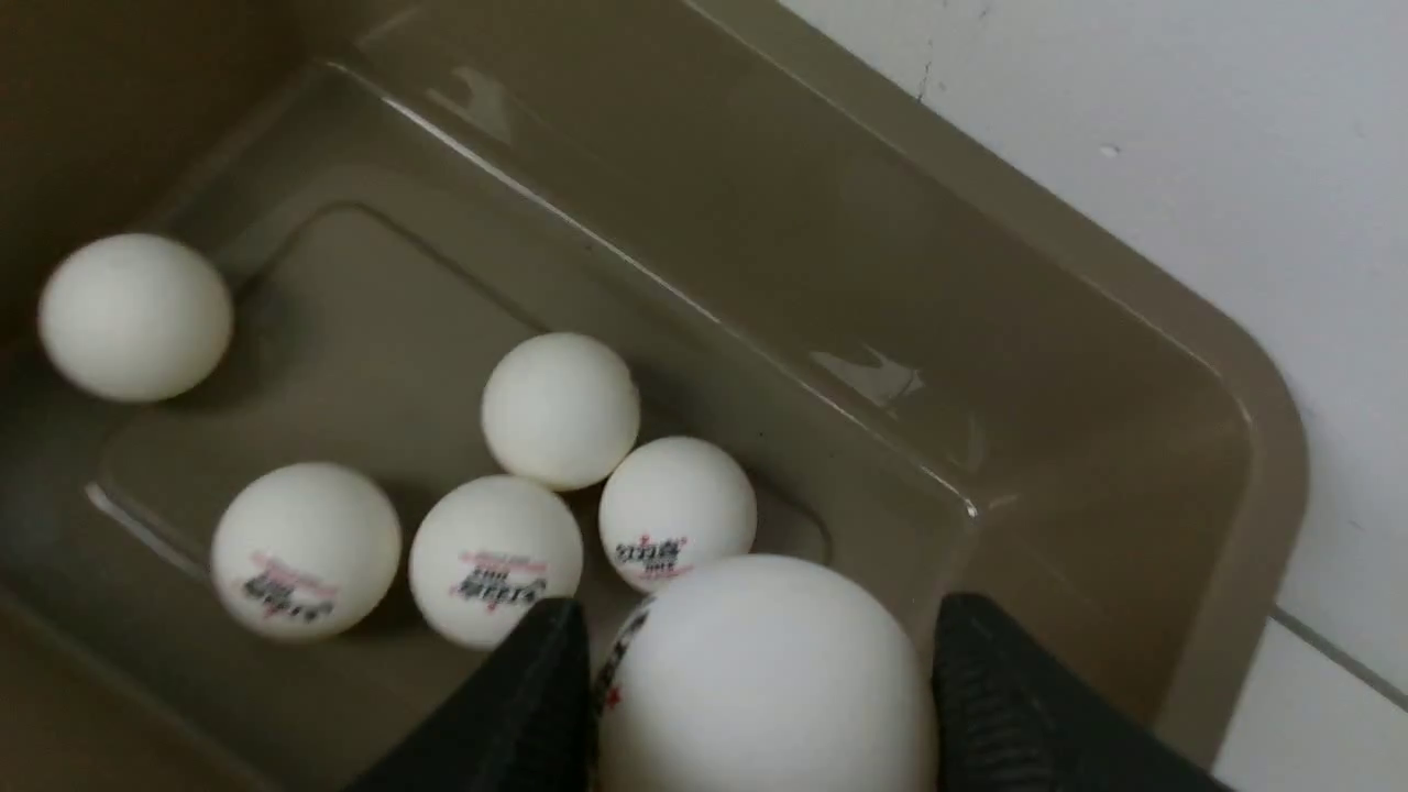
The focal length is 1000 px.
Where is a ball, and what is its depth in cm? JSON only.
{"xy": [134, 304], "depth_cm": 20.8}
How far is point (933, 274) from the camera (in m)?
0.217
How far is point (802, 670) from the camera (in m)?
0.098
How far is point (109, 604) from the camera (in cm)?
23.0
